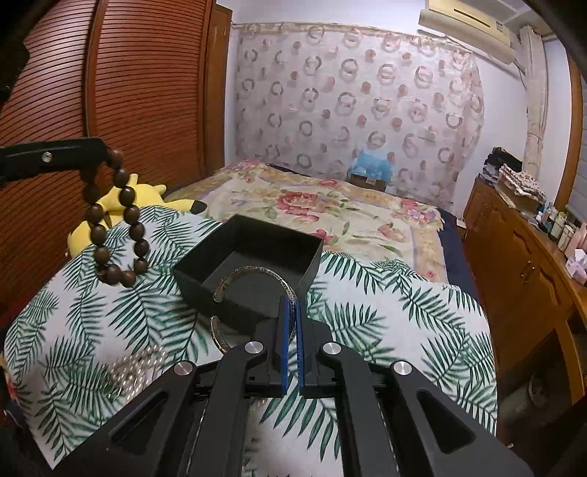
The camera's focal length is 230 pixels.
Q: please estimate depth for the point at (334, 208)
(in centimetres) Roughly is fine. Answer in a sentence.
A: That's 110 cm.
Q: Need depth of the point at (394, 96) from the camera. (in centimetres) Roughly is fine. Tell me briefly.
A: Estimated at 143 cm.
Q: Determine the distance from the point at (134, 177) to the point at (160, 171). (in centimetres) Roughly is fine. Tell me briefly.
A: About 43 cm.
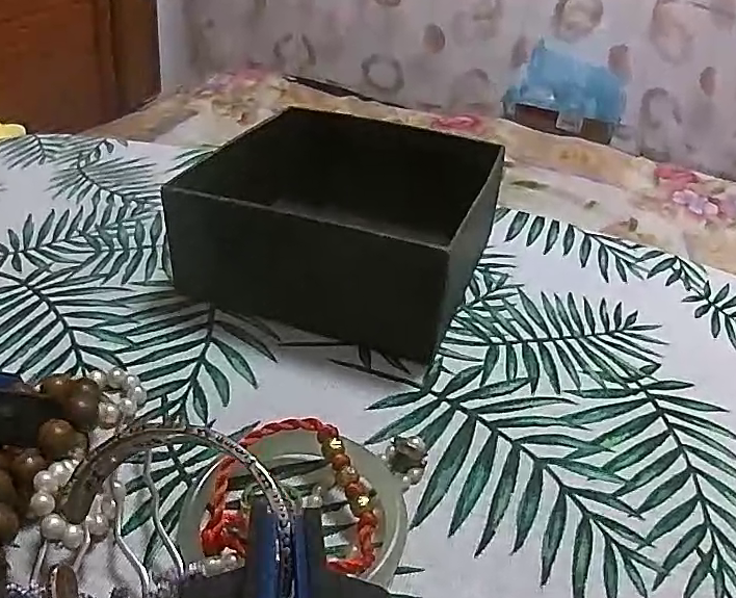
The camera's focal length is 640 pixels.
Q: please estimate depth for the point at (76, 128)
(in centimetres) Roughly is fine. Answer in a sentence.
A: That's 130 cm.
Q: Need depth of the point at (206, 222) from the camera. (in centimetres) Roughly is fine. Tell me briefly.
A: Estimated at 27 cm.
Q: Determine the distance from the point at (206, 222) to the point at (50, 369). (in centimetres) Roughly is fine. Tell me briefly.
A: About 9 cm.
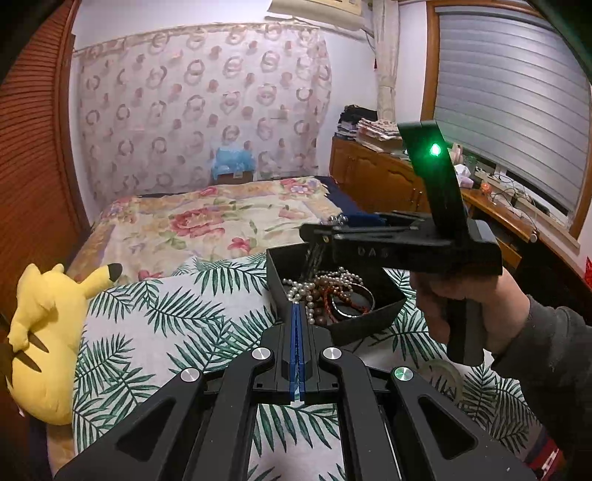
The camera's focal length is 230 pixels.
Q: please estimate depth for the point at (480, 272)
(in centimetres) Roughly is fine. Answer in a sentence.
A: That's 12 cm.
Q: Need depth of the point at (213, 331) from the camera. (in centimetres) Roughly is fine. Tell me briefly.
A: Estimated at 24 cm.
Q: Determine the distance from the point at (447, 246) to the point at (211, 212). (in centimetres) Roughly is fine. Tell me briefly.
A: About 110 cm.
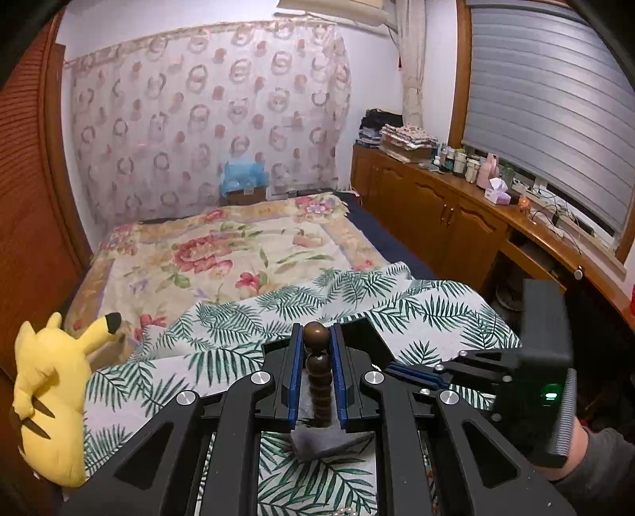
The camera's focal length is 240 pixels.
Q: please estimate depth for the point at (286, 119)
(in centimetres) Roughly is fine. Answer in a sentence.
A: That's 166 cm.
Q: Need depth of the point at (460, 317) from the camera. (in centimetres) Roughly is fine. Tell me briefly.
A: Estimated at 36 cm.
Q: Determine the distance from the point at (460, 317) to the point at (286, 119). (in centimetres) Roughly is fine. Tell me briefly.
A: About 189 cm.
